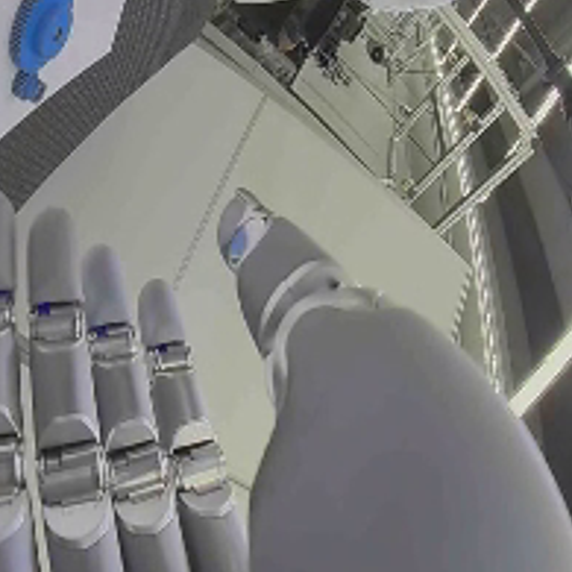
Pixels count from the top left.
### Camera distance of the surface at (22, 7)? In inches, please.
8.4 inches or so.

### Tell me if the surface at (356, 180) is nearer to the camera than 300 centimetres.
yes

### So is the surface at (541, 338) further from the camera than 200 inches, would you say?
no

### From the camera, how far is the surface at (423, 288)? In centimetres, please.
Estimated at 137.2 centimetres.

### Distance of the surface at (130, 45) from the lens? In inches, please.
The depth is 18.3 inches.

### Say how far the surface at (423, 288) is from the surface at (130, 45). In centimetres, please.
The distance is about 116.7 centimetres.

